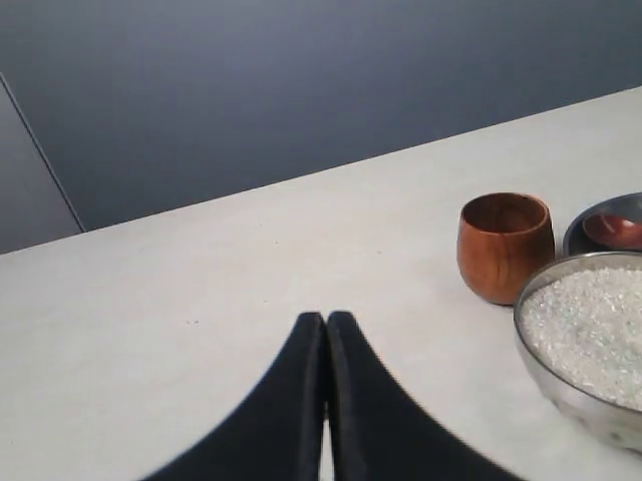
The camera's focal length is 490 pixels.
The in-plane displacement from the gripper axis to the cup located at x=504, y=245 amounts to 136 mm to the right and 77 mm down.
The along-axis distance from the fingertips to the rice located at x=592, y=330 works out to 164 mm.
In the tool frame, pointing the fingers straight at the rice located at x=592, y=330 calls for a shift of 167 mm to the right and 101 mm down.
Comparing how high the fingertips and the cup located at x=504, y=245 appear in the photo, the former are lower.
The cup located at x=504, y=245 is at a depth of 372 mm.
